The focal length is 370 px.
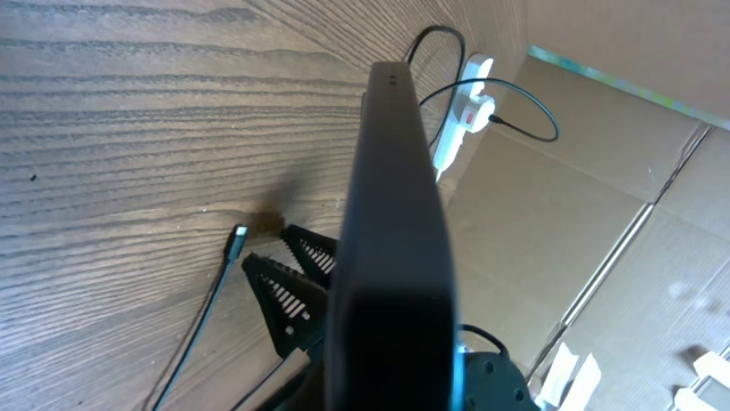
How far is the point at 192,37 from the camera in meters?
0.174

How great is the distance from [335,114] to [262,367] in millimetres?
338

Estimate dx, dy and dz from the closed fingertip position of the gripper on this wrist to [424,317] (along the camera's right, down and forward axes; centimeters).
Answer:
(0.9, -1.9, -4.7)

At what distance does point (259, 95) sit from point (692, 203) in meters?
1.066

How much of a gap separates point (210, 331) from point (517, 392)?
0.819 feet

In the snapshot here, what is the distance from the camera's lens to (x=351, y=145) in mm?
372

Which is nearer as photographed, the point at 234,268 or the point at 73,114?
the point at 73,114

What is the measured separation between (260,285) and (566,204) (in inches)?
36.77

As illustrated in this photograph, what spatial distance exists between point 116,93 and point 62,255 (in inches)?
3.22

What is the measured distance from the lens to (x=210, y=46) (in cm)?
18.4

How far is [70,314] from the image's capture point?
19.3cm

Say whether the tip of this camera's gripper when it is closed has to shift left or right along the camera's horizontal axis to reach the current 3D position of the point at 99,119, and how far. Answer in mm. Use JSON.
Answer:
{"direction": "left", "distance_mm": 113}

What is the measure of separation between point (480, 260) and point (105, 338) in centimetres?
99.8

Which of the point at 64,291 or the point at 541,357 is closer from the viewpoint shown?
the point at 64,291

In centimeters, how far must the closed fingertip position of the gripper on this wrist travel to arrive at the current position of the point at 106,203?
15.6

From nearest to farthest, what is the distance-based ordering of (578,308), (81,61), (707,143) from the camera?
(81,61) → (707,143) → (578,308)

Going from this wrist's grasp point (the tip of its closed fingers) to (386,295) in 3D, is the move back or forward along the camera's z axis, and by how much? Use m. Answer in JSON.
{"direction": "back", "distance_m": 0.046}

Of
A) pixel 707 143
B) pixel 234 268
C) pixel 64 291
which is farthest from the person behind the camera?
pixel 707 143

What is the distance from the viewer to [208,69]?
0.623ft

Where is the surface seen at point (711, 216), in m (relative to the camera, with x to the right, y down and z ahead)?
(0.813, 0.023, 0.863)

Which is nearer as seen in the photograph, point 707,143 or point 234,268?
point 234,268

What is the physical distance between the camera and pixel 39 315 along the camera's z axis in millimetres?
179

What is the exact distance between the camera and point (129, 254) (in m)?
0.206

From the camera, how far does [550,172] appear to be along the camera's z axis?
39.00 inches

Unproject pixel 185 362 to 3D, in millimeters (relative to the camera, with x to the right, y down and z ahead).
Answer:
(-147, 127, 300)

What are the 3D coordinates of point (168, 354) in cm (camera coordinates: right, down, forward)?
(-15.3, 11.5, 28.5)

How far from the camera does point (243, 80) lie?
0.700 feet
